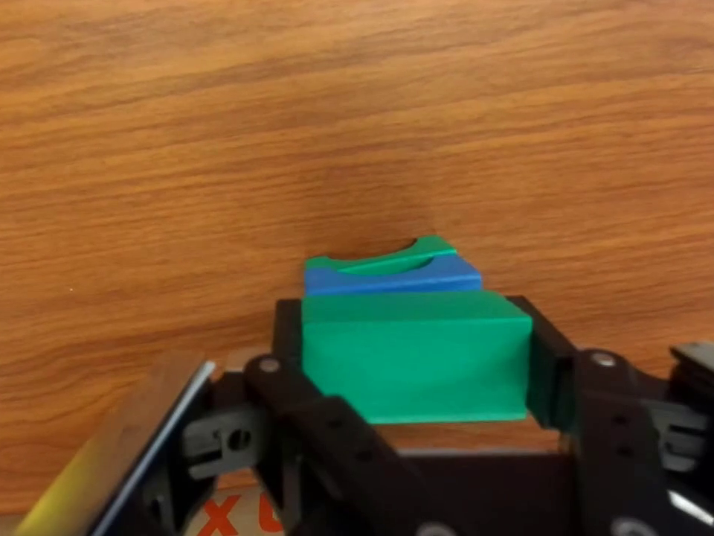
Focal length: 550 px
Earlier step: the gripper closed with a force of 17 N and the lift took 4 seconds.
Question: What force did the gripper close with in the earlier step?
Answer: It closed with a force of 17 N.

Question: In terms of distance from the camera, does the spot at (180, 39) exceed the spot at (625, 452)?
Answer: Yes.

Question: Estimate the camera's range to the spot at (612, 421).
Answer: 9.6 centimetres.

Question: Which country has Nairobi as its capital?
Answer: Nairobi is the capital of Kenya.

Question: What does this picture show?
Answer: A black gripper holds a green block above a wood-grain surface, with a blue piece and another green piece, both with curved cutouts, just beyond it.

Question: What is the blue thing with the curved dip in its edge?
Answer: It looks like a toy building block with an arch-shaped cutout.

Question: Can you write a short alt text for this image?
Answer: Gripper with colored blocks over a wood-grain surface.

Question: How much distance separates the camera from the blue block seen at (410, 281)?
Answer: 19.5 centimetres.

Question: Where along the depth axis is the spot at (57, 140), counting from the camera?
Answer: 21.7 centimetres.

